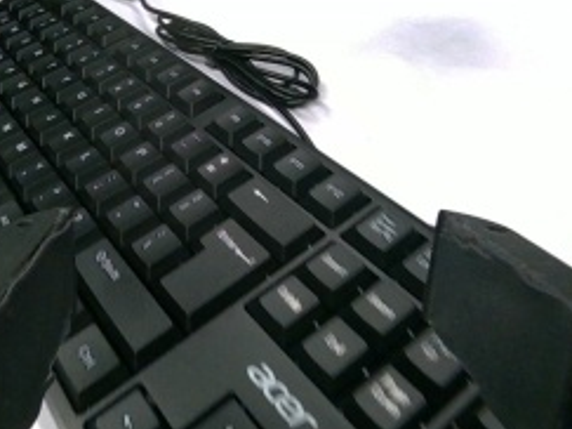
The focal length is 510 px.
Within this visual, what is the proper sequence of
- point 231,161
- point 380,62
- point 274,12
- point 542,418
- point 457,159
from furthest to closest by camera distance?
1. point 274,12
2. point 380,62
3. point 457,159
4. point 231,161
5. point 542,418

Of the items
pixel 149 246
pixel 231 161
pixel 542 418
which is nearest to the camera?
pixel 542 418

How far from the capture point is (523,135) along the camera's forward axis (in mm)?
235

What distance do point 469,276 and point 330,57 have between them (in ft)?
0.715

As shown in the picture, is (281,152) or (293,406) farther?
(281,152)

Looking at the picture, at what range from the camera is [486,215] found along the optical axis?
0.204m

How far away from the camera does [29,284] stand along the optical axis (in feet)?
0.223

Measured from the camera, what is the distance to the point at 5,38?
27.5 centimetres

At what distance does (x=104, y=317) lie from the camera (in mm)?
156

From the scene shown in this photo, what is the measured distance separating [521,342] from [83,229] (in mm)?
146

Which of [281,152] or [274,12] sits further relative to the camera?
[274,12]

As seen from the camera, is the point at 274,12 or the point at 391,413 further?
the point at 274,12

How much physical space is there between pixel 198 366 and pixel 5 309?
92mm

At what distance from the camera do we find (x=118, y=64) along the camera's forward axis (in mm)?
251

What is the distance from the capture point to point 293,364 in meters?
0.148

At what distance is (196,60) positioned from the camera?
11.20 inches

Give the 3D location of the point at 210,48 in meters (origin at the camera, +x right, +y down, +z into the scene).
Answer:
(-0.041, -0.090, 0.272)

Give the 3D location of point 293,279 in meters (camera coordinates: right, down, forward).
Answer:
(0.001, 0.020, 0.163)

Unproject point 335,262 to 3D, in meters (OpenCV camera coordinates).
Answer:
(0.015, 0.015, 0.166)

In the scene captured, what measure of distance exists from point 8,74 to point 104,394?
0.190m

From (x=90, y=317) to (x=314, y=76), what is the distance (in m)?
0.160

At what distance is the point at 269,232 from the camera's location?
0.570ft

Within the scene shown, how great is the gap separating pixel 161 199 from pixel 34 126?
0.274 feet
